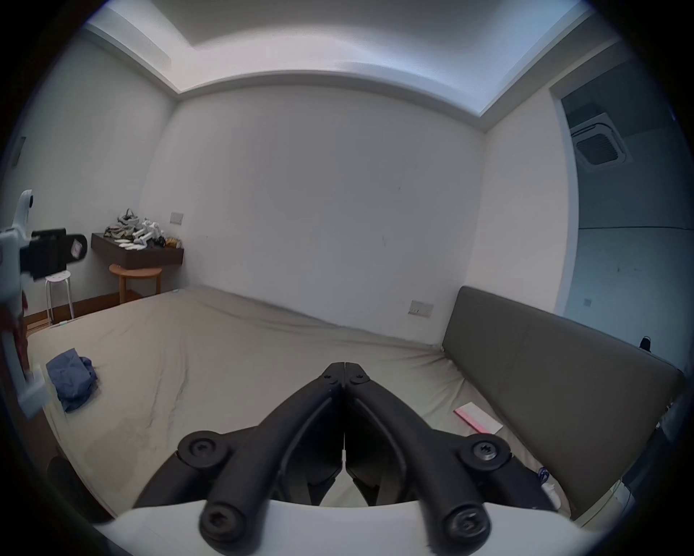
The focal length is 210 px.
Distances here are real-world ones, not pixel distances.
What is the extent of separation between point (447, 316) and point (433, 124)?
1.546 m

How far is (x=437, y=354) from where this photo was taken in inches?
50.37

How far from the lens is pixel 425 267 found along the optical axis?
139.7 centimetres

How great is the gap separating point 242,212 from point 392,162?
3.821 feet

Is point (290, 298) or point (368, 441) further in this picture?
point (290, 298)

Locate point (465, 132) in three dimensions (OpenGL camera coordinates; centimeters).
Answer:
(99.1, 122.2, -124.7)

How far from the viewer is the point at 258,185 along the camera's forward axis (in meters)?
1.342

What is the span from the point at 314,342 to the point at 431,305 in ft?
2.911

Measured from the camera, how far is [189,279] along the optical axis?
56.82 inches

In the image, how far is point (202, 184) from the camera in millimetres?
1338

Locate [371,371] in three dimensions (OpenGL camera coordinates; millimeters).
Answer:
(116, -450, -918)

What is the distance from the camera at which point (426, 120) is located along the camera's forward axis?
4.095ft

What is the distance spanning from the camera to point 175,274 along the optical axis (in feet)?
4.723

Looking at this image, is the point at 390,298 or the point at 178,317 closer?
the point at 178,317

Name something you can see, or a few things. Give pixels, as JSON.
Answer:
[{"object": "crumpled blue shirt", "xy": [70, 378]}]

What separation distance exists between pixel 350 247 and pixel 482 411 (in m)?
1.240

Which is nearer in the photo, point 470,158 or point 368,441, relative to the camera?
point 368,441

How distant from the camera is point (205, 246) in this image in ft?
4.613
